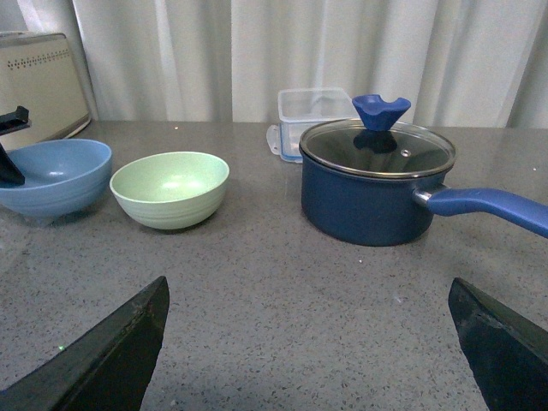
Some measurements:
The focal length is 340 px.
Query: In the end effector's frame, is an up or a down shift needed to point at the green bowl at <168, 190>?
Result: Down
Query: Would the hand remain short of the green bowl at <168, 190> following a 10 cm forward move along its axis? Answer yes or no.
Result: Yes
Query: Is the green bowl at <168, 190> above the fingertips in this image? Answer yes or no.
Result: Yes
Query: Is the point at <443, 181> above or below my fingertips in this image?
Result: Above
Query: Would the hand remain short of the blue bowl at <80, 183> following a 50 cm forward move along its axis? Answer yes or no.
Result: No
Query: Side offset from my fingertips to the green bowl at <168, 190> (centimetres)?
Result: Left by 14.7 cm
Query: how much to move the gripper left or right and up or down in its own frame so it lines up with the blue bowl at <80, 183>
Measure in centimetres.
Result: Left by 21.3 cm, down by 8.5 cm
